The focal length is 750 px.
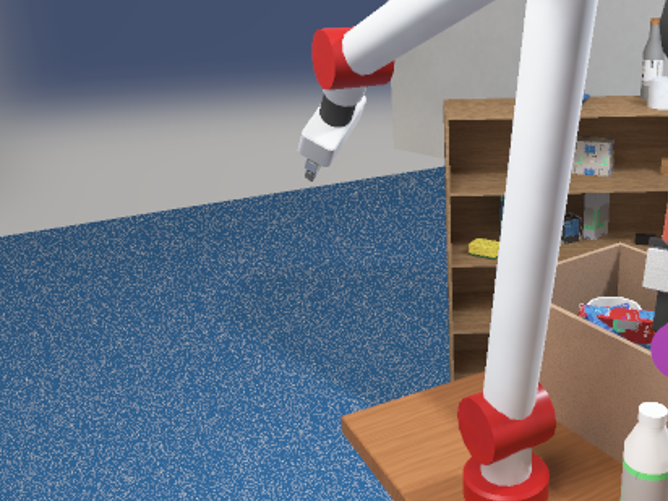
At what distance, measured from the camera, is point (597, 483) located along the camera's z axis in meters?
0.885

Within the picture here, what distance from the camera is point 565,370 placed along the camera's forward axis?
97.7cm

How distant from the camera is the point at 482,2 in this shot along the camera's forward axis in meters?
0.716

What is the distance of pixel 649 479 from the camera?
0.755 metres

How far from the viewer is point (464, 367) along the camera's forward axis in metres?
2.430

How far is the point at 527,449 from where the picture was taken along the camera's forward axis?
33.21 inches

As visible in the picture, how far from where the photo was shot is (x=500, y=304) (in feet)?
2.490

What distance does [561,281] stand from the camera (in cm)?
112.3
